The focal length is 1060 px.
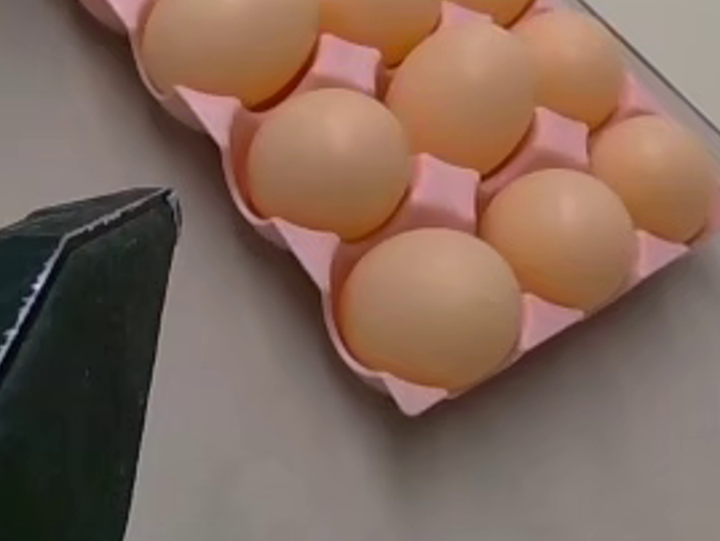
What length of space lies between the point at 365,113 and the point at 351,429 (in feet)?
0.254

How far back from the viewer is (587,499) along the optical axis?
0.266 metres

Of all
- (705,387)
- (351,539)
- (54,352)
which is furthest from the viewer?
(705,387)

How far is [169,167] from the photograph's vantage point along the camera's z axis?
29.9cm

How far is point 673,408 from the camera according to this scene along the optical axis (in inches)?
11.40

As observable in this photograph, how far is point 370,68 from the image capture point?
0.290 metres

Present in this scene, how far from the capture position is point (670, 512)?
0.268 meters

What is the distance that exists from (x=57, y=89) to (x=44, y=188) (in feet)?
0.122

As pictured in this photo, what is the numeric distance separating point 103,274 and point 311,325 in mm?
197

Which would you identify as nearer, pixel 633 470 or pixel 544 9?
pixel 633 470

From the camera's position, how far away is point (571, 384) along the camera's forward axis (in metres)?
0.287

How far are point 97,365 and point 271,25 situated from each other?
0.676ft

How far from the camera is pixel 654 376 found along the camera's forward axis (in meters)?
0.295

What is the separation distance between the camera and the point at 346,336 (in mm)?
252

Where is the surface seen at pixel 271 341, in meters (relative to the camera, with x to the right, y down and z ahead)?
(-0.022, 0.017, 0.272)

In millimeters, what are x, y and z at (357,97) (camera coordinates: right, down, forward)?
(-1, -44, 265)

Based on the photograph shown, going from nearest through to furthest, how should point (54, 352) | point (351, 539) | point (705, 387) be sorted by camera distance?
point (54, 352), point (351, 539), point (705, 387)

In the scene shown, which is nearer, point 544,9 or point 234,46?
point 234,46

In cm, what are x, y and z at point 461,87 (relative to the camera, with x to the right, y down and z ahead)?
(2.7, -4.9, 27.9)

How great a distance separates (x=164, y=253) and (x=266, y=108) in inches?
7.40

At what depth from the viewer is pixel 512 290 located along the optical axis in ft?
0.814

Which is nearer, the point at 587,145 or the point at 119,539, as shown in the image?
the point at 119,539

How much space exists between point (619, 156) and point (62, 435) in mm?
236
